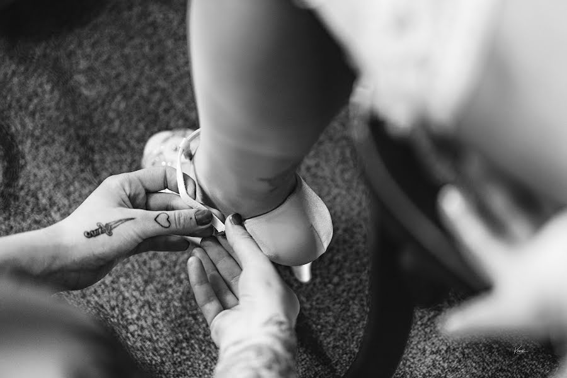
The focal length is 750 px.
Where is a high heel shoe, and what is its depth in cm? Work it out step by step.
Pixel: (267, 229)
Opposite edges: (148, 140), (326, 250)
Size in the image = √((326 - 148)² + (250 - 140)²) = 209 px
Real size ≈ 19.9 cm
Distance = focal length · real size / size in the image = 750 · 19.9 / 209 = 71.4 cm
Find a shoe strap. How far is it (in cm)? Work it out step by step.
Pixel: (182, 181)
Opposite edges: (181, 142), (217, 232)
Size in the image = √((217 - 181)² + (232 - 142)²) = 97 px
Real size ≈ 9.1 cm
Distance = focal length · real size / size in the image = 750 · 9.1 / 97 = 70.4 cm
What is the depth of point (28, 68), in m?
0.888
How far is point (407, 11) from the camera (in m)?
0.424
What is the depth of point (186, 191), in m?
0.710
